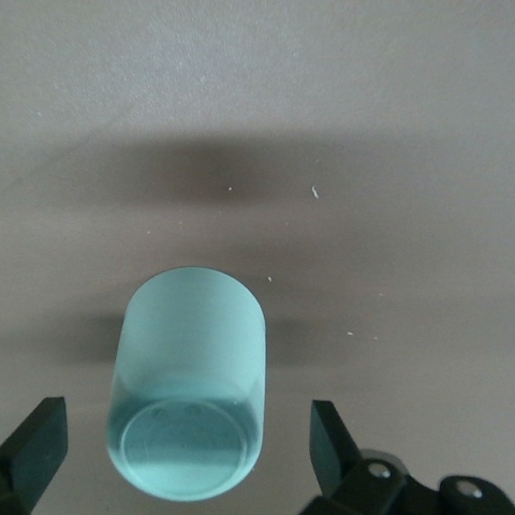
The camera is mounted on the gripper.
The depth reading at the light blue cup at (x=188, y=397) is 13.2 cm.
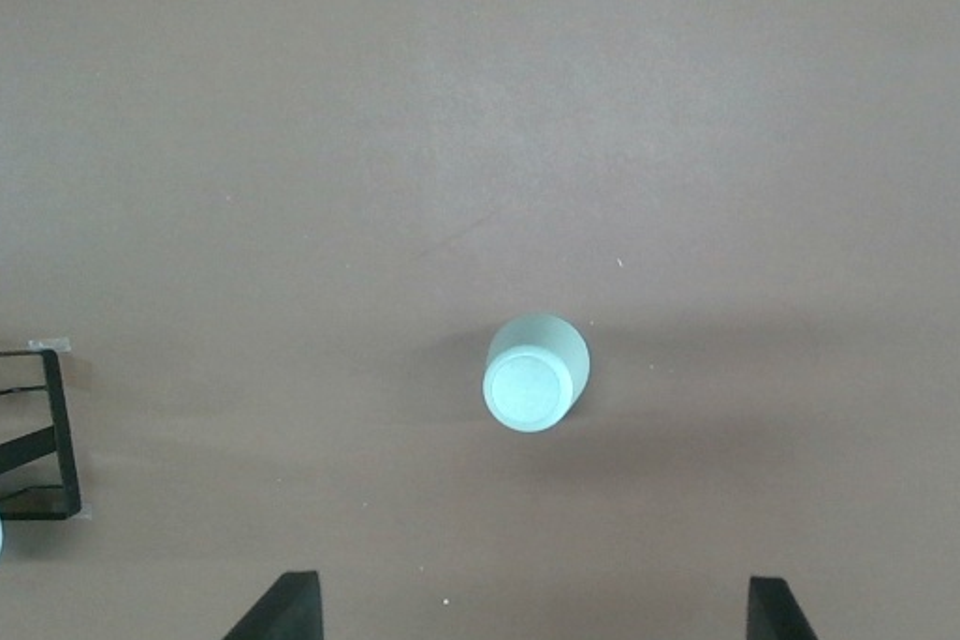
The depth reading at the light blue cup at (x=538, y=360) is 44.8 cm.
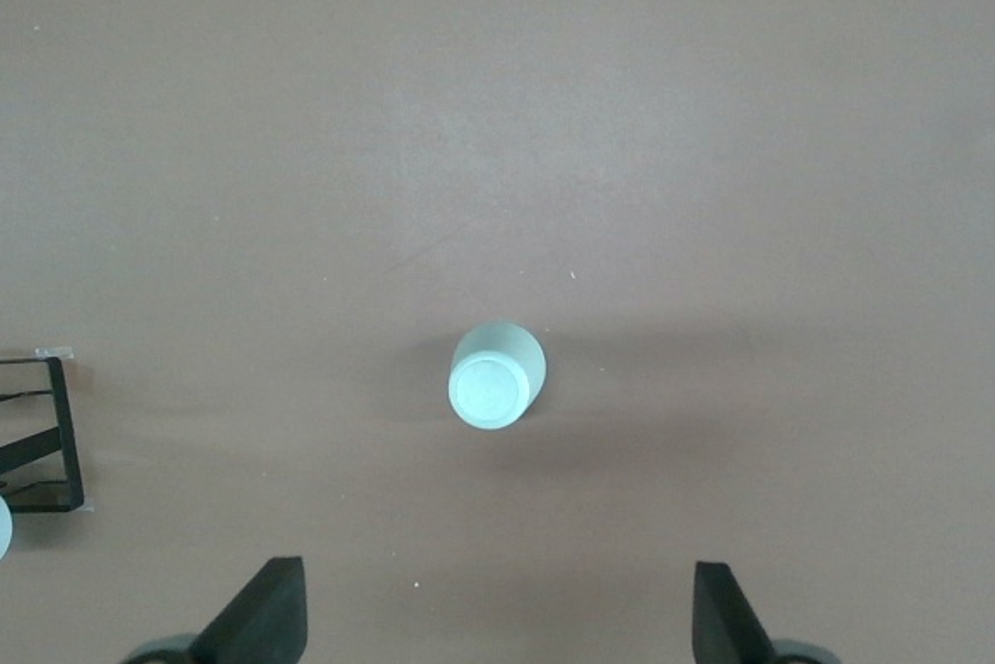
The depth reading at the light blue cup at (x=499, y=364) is 44.9 cm.
